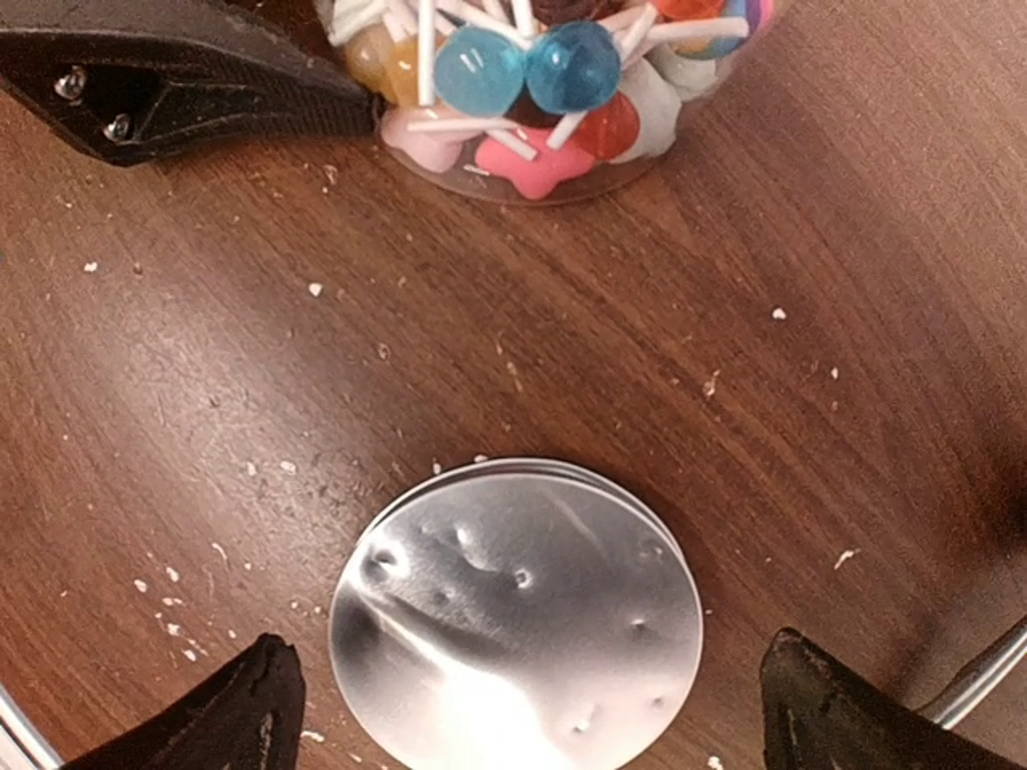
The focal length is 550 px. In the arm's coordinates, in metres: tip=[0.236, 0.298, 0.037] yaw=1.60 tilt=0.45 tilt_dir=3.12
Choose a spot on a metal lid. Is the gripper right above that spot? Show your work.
Metal lid: pixel (515, 624)
Where the gripper would land: (528, 639)
Offset right in the image ≈ -0.002 m
Offset up in the image ≈ 0.003 m
Image right, in the arm's axes = (cos(yaw), sin(yaw)) = (cos(1.60), sin(1.60)) = (-0.029, 1.000)
Image up, in the arm's axes = (-sin(yaw), cos(yaw)) = (-1.000, -0.029)
Move = offset right × image right + offset up × image up = -0.002 × (-0.029, 1.000) + 0.003 × (-1.000, -0.029) = (-0.003, -0.002) m
New position = tip + move = (0.236, 0.298) + (-0.003, -0.002) = (0.233, 0.296) m
Distance to move = √((-0.003)² + (-0.002)²) = 0.004 m
Lined up (within 0.02 m)? 0.004 < 0.02, so yes
